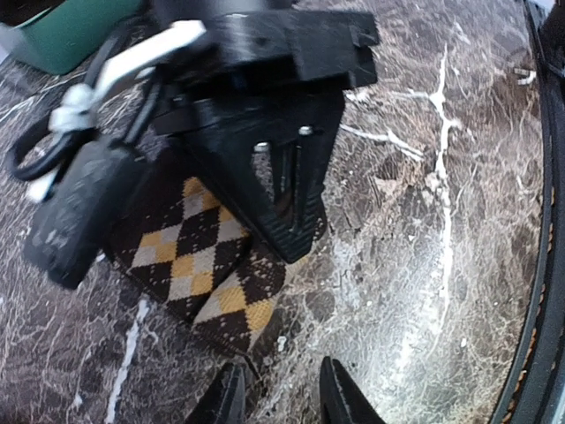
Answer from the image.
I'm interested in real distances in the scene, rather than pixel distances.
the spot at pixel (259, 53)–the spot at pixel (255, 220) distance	7.0 centimetres.
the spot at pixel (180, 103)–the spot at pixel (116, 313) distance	12.7 centimetres.
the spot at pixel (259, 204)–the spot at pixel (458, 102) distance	20.8 centimetres.
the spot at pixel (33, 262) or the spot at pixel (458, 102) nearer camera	The spot at pixel (33, 262).
